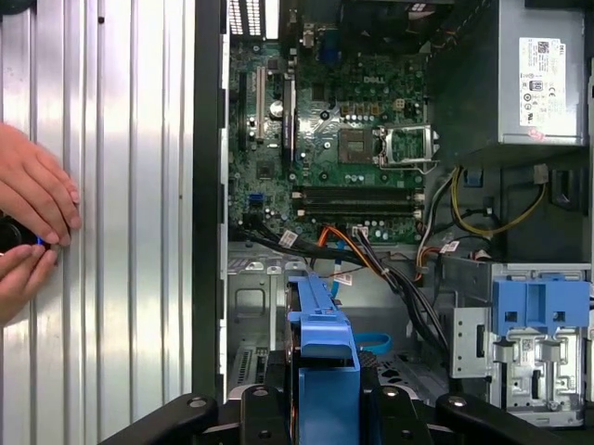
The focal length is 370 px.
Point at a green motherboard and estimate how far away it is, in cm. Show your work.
Pixel: (349, 97)
Edges: (323, 224), (329, 64)
Size in the image = √((329 - 323)² + (224 - 64)²) = 160 px
Physical size ≈ 19.7 cm
Distance = focal length · physical size / size in the image = 370 · 19.7 / 160 = 45.6 cm
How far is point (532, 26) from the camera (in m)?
0.32
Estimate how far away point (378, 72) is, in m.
0.45
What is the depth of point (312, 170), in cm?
44.9
